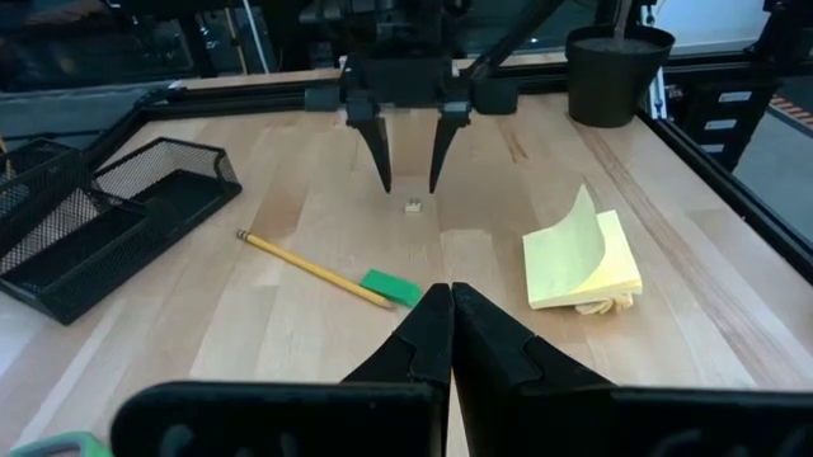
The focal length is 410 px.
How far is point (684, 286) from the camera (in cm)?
32.1
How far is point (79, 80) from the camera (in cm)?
306.1
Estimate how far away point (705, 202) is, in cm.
39.6
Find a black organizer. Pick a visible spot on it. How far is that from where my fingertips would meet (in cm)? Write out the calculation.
Where the fingertips would meet: at (448, 304), depth ≈ 11.0 cm
Black organizer: at (92, 226), depth ≈ 38.6 cm
Ahead = object depth - fingertip depth = 38.6 - 11.0 = 27.6 cm
Right of the fingertips ≈ -31.2 cm
Down from the fingertips ≈ -2.5 cm
Distance = √(ahead² + right² + down²) = √(27.6² + (-31.2)² + (-2.5)²) = 41.7 cm
